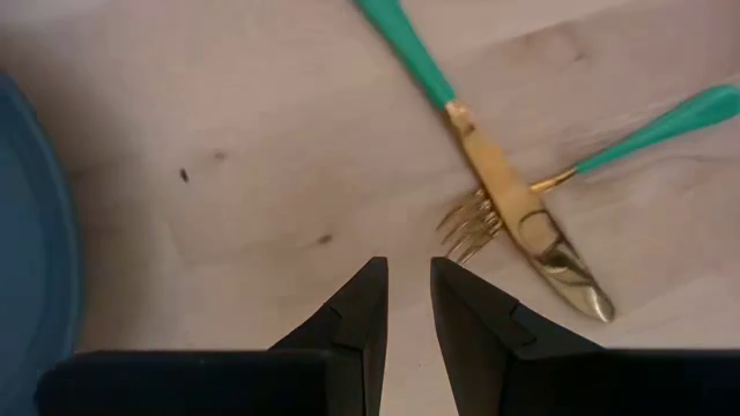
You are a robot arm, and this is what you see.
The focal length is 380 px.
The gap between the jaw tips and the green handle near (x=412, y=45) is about 9.2 cm.
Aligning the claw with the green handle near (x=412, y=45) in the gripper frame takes 0.5 cm right and 6.7 cm up.
